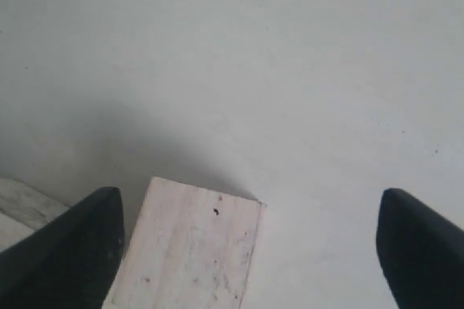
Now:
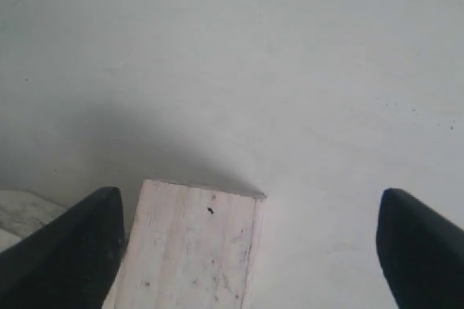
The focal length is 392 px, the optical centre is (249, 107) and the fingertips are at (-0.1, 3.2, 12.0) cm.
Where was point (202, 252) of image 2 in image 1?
[204, 252]
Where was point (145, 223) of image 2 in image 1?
[149, 220]
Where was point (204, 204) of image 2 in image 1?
[210, 205]
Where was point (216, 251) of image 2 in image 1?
[219, 251]
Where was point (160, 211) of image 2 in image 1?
[166, 209]
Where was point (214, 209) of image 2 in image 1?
[219, 211]
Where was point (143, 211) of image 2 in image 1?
[149, 208]
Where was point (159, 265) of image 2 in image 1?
[160, 262]
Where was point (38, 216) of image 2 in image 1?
[34, 206]
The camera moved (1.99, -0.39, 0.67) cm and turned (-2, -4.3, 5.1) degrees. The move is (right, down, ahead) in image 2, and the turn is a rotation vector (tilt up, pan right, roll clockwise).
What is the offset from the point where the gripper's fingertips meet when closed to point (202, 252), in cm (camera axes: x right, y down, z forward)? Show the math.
Match in image 1: (204, 252)
Lens distortion: small
With the camera's turn undone = (204, 252) rotated by (2, 4.3, -5.1) degrees = (246, 238)
Disparity in x = 246 − 202 = 44 px
Pixels from centre = 246 − 249 = -3 px
Depth = (focal length × move right − pixels from centre × move ahead) / disparity = (392 × 1.99 − (-3) × 0.67) / 44 = (780.08 − (-2.01)) / 44 = 782.09 / 44 = 17.8 cm
Right of the camera = (x − centre x) × depth / focal length = (202 − 249) × 17.8 / 392 = -2.1 cm
Down from the camera = (y − centre y) × depth / focal length = (252 − 107) × 17.8 / 392 = 6.6 cm
From the fingertips = (right, down, depth) − fingertips = (-2.1, 6.6, 17.8) − (-0.1, 3.2, 12.0) = (-2.0, 3.4, 5.8) cm
Between the fingers? no
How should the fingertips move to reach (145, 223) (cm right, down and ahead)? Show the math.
Match in image 1: (149, 220)
Lens distortion: small
With the camera's turn undone = (149, 220) rotated by (2, 4.3, -5.1) degrees = (190, 211)
Disparity in x = 190 − 145 = 45 px
Pixels from centre = 190 − 249 = -59 px
Depth = (focal length × move right − pixels from centre × move ahead) / disparity = (392 × 1.99 − (-59) × 0.67) / 45 = (780.08 − (-39.53)) / 45 = 819.61 / 45 = 18.2 cm
Right of the camera = (x − centre x) × depth / focal length = (145 − 249) × 18.2 / 392 = -4.8 cm
Down from the camera = (y − centre y) × depth / focal length = (223 − 107) × 18.2 / 392 = 5.4 cm
From the fingertips = (right, down, depth) − fingertips = (-4.8, 5.4, 18.2) − (-0.1, 3.2, 12.0) = (-4.7, 2.2, 6.2) cm
Between the fingers? no
